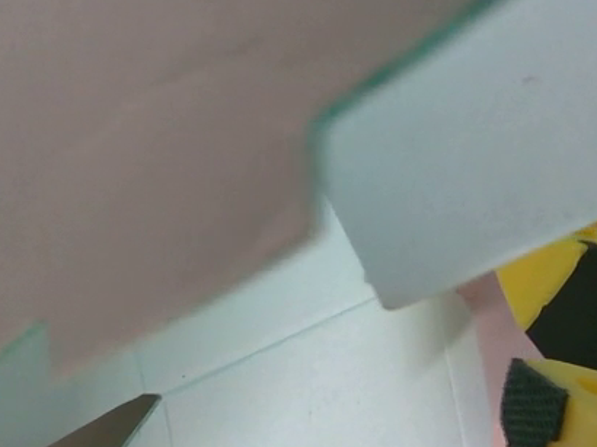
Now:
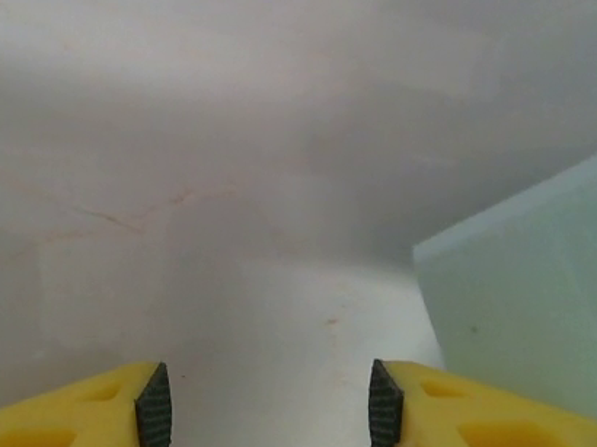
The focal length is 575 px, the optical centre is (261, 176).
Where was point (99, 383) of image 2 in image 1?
on the gripper
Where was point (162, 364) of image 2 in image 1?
on the gripper
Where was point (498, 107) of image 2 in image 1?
out of view
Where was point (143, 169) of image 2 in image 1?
out of view
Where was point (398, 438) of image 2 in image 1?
on the gripper
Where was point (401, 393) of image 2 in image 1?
on the gripper
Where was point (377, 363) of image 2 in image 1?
on the gripper
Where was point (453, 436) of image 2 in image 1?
on the gripper
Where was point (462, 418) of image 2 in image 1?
on the gripper
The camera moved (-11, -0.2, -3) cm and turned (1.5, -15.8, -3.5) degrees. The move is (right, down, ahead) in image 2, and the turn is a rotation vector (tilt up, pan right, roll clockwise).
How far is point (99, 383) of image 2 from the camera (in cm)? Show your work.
In image 1: it moves with the camera, so can't triangulate
Estimated depth ≈ 8.2 cm
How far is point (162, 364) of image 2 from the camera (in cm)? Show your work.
In image 1: it moves with the camera, so can't triangulate
Estimated depth ≈ 9.0 cm
